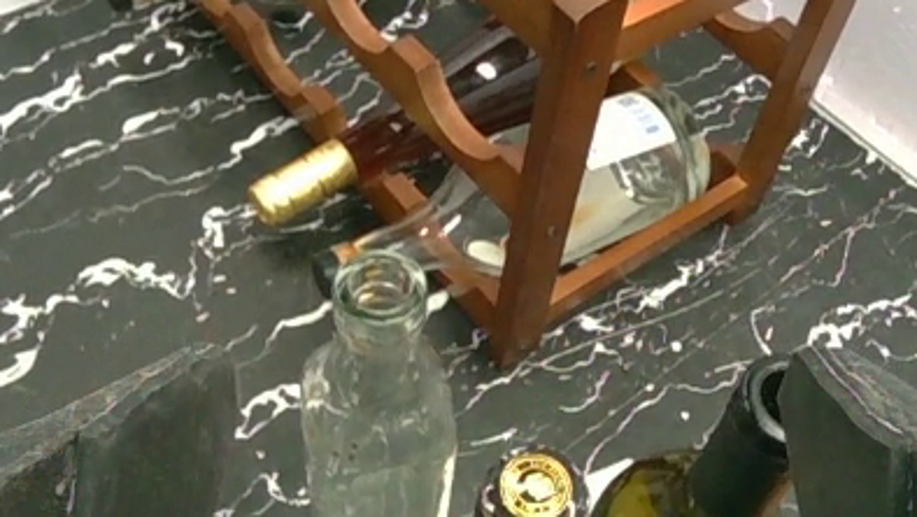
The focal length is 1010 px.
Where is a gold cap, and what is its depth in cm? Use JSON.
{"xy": [320, 173], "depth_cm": 62.2}
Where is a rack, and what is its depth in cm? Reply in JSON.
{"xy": [594, 26], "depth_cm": 41.0}
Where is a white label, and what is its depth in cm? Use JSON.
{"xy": [634, 131], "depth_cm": 62.5}
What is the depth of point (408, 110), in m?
0.56
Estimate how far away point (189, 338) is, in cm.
58.5
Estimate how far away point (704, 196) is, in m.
0.66
